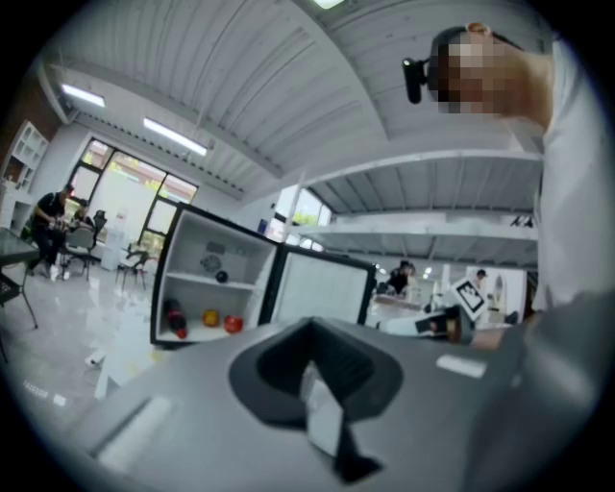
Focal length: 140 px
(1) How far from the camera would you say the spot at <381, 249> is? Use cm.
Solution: The camera depth at the spot at <381, 249> is 103.0 cm.
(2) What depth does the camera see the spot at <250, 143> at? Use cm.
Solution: The spot at <250, 143> has a depth from the camera of 201.0 cm.
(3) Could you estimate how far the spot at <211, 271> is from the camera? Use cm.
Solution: The spot at <211, 271> is at a depth of 58.2 cm.
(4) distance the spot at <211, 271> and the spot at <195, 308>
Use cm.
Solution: As the crow flies, the spot at <211, 271> to the spot at <195, 308> is 18.6 cm.
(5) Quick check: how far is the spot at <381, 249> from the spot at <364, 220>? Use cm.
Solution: The spot at <364, 220> lies at a distance from the spot at <381, 249> of about 45.3 cm.
